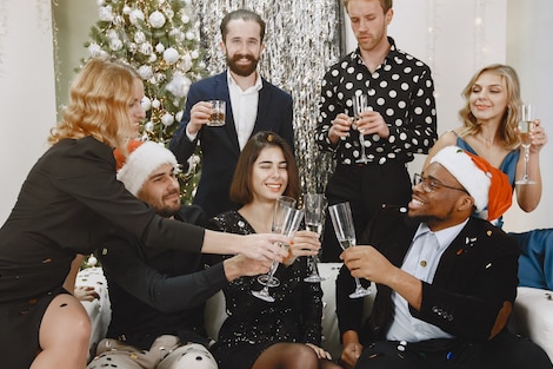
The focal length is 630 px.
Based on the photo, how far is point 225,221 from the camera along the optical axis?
2.50 meters

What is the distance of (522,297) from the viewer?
2.34 meters

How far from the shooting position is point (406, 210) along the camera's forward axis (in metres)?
2.42

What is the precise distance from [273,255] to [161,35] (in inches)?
110

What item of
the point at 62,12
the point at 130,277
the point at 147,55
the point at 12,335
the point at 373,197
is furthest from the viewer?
the point at 62,12

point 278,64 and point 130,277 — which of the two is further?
point 278,64

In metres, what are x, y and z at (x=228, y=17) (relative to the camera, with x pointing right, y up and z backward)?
(-0.24, 0.84, -3.19)

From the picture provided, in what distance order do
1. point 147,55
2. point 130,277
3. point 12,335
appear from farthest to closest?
point 147,55 > point 130,277 > point 12,335

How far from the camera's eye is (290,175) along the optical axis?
2608 mm

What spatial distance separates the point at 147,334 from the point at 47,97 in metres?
3.42

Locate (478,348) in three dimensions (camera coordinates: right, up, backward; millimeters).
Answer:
(689, -559, -2128)

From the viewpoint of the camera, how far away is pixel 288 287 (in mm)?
2396

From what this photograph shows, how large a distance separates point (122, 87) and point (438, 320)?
127cm

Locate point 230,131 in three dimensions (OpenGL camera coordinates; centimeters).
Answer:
(-24, 27, -326)

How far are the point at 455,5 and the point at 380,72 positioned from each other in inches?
51.2

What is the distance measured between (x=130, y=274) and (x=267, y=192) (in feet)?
2.12

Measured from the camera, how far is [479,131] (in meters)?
3.00

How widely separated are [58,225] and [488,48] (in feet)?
10.7

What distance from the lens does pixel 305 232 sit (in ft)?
6.49

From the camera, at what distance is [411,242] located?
2.36 metres

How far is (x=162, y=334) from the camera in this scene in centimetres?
231

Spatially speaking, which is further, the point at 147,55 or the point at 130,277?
the point at 147,55
